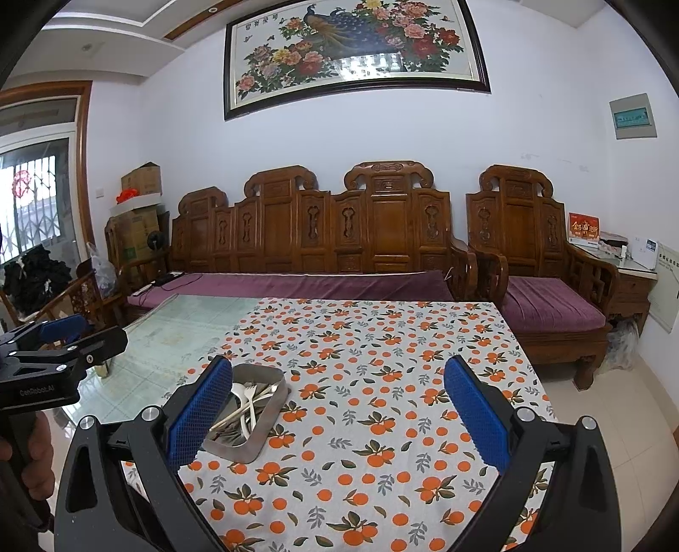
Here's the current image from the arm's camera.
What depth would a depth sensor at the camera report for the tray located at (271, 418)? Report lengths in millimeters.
420 mm.
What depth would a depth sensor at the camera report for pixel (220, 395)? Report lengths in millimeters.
98 mm.
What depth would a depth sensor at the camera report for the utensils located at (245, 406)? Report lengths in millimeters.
434 mm.
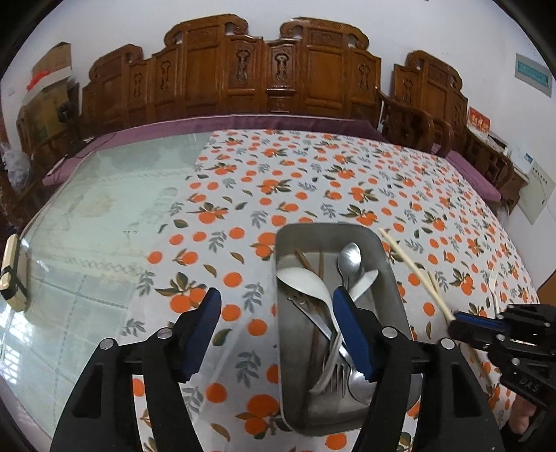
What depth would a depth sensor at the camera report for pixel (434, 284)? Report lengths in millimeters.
247 mm.
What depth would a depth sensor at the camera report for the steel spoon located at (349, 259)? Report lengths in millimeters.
245 mm.
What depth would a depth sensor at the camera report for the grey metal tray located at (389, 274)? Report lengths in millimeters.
203 mm.
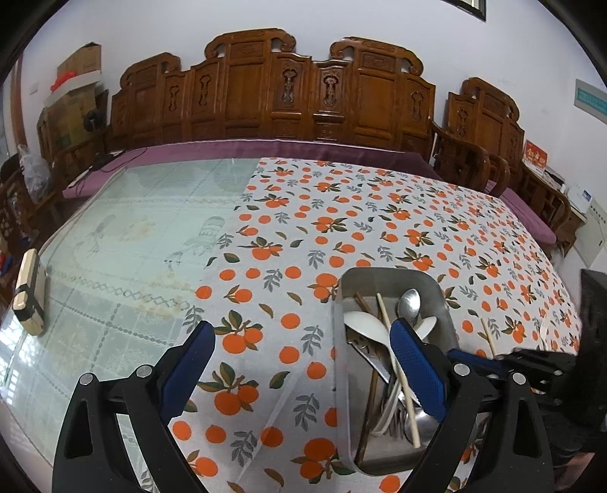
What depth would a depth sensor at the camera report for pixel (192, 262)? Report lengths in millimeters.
319 mm.
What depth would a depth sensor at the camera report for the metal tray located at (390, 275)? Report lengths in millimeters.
262 mm.
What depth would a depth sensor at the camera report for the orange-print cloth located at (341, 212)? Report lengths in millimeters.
427 mm.
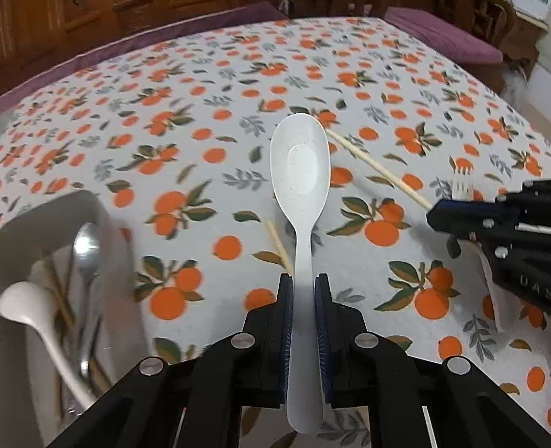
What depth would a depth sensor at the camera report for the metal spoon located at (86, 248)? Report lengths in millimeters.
214 mm.
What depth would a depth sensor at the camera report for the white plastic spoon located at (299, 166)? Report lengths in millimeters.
171 mm.
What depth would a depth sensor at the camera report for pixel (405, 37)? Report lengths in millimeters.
492 mm.
